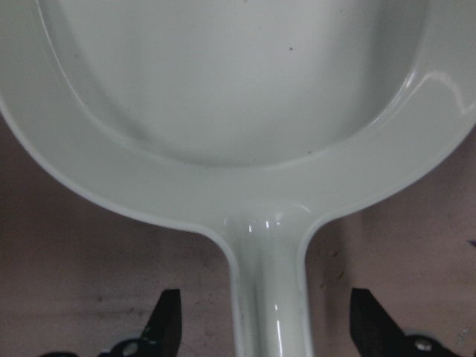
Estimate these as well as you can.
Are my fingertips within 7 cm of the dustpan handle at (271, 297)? yep
